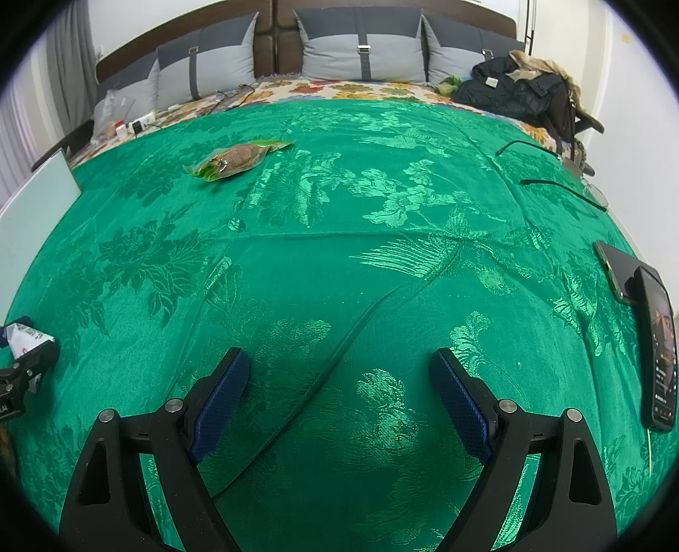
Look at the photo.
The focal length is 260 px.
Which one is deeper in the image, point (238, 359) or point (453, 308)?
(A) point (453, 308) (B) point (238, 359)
A
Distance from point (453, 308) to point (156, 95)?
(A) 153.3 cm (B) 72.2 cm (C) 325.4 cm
A
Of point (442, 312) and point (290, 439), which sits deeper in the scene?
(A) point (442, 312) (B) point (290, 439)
A
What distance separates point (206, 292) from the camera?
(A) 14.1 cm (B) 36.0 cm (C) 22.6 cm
A
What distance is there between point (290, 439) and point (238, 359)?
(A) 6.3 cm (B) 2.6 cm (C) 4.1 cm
C
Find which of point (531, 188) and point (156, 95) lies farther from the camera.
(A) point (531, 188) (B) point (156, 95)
B
